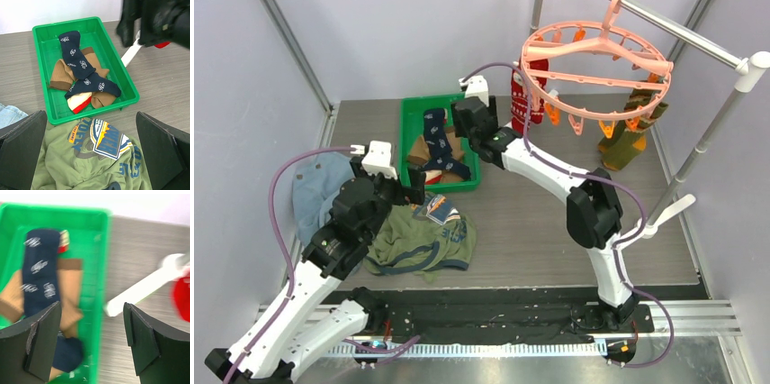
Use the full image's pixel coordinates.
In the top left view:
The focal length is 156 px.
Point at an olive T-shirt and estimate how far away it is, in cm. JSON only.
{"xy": [86, 166], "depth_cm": 35.1}
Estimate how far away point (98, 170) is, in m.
0.348
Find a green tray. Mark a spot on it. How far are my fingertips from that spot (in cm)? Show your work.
Where the fingertips would meet: at (91, 114), depth ~ 14.9 cm
Green tray: at (86, 20), depth ~ 57.0 cm
Forward = object depth - fingertip depth = 57.0 - 14.9 = 42.1 cm
Right of the fingertips ~ -2.6 cm
Down from the fingertips ~ -29.5 cm
Straight-line distance = sqrt(forward**2 + right**2 + down**2) = sqrt(42.1**2 + (-2.6)**2 + (-29.5)**2) = 51.5 cm
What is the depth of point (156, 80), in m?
0.523
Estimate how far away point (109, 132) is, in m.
0.376
